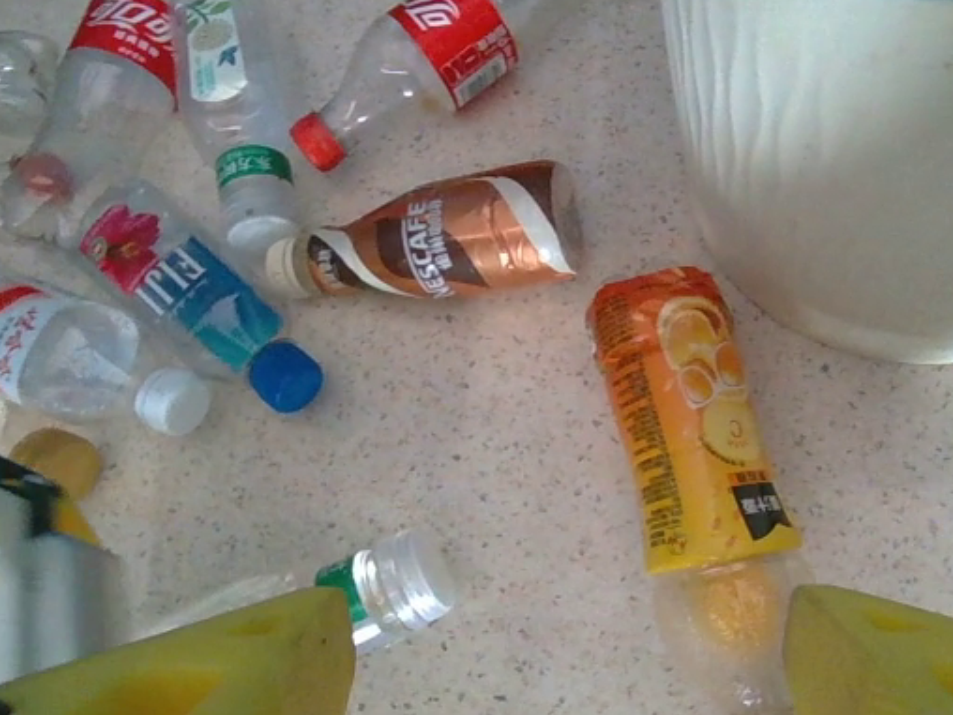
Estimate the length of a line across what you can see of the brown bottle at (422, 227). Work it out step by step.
True size ≈ 5.3 cm
Edges: (415, 188), (435, 297)
Size in pixels = sqrt((435 - 415)^2 + (297 - 188)^2) = 111 px
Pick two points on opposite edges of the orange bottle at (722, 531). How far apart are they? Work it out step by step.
True size ≈ 5.7 cm
Edges: (643, 551), (789, 515)
Size in pixels = sqrt((789 - 643)^2 + (551 - 515)^2) = 150 px
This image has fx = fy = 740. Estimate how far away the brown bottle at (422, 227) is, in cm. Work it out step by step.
Depth = focal length * true size / size in pixels = 740 * 5.3 / 111 = 35.3 cm
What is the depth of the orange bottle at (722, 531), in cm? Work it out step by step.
Depth = focal length * true size / size in pixels = 740 * 5.7 / 150 = 28.1 cm
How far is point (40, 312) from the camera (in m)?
0.358
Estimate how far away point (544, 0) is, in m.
0.400
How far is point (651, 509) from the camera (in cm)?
28.9
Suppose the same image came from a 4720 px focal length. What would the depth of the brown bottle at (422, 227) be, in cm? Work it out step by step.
Depth = focal length * true size / size in pixels = 4720 * 5.3 / 111 = 225.4 cm
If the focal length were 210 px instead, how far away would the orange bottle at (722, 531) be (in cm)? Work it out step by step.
Depth = focal length * true size / size in pixels = 210 * 5.7 / 150 = 8.0 cm
